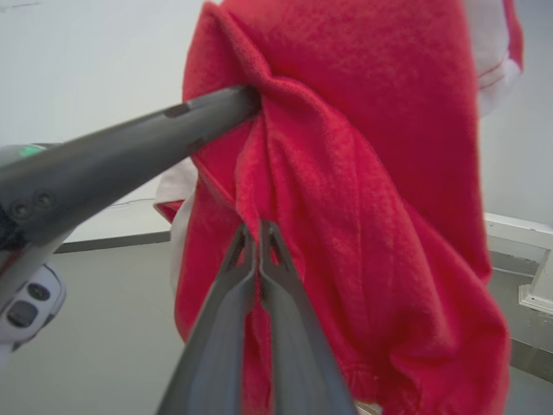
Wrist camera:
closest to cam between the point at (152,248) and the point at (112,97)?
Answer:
the point at (112,97)
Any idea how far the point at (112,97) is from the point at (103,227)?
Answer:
roughly 48.2 centimeters
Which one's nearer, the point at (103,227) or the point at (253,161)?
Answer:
the point at (253,161)
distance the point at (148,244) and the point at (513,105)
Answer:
roughly 122.4 centimeters
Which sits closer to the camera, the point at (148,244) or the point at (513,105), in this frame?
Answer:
the point at (513,105)
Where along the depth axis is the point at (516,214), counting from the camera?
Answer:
roughly 82.0 centimeters
